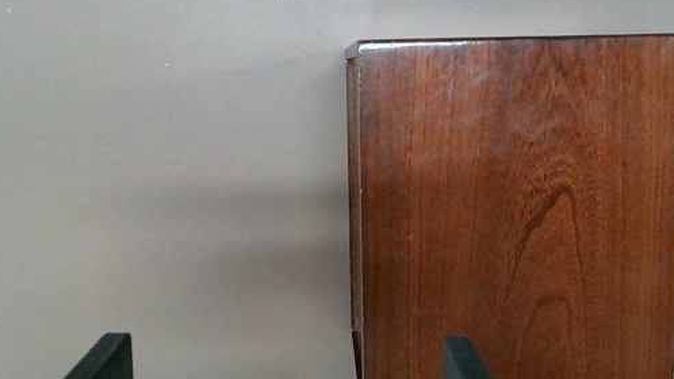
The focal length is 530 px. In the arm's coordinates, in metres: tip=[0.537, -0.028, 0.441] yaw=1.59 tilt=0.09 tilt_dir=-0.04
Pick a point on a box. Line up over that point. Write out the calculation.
Box: at (520, 225)
Spot straight below the gripper: (313, 134)
Gap right in the picture: about 0.163 m
Gap up in the picture: about -0.043 m
Picture right, in the arm's axes = (cos(yaw), sin(yaw)) = (cos(1.59), sin(1.59)) = (-0.019, 1.000)
Picture up, in the arm's axes = (-sin(yaw), cos(yaw)) = (-1.000, -0.019)
Move = gap right * picture right + gap up * picture up = 0.163 * (-0.019, 1.000) + (-0.043) * (-1.000, -0.019) = (0.040, 0.164) m
New position = tip + move = (0.537, -0.028) + (0.040, 0.164) = (0.577, 0.136) m
Length of the move = sqrt(0.040^2 + 0.164^2) = 0.169 m
Lined up before the move (within 0.02 m)? 0.169 >= 0.02, so no
